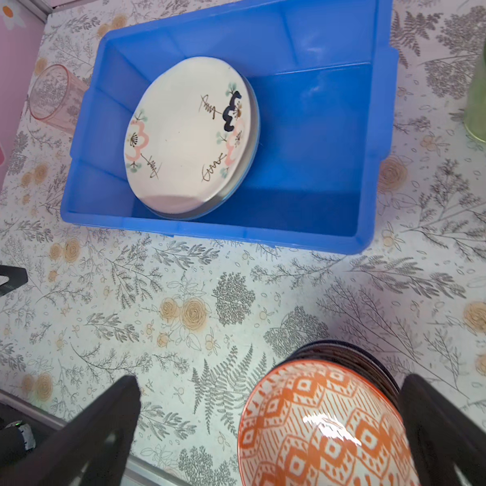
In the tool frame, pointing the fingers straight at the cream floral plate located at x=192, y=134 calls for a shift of 10cm to the left and 4cm up.
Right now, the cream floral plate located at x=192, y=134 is 34cm from the gripper tips.
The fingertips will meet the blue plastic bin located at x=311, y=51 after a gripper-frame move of 5cm to the right, 13cm up and 32cm forward.
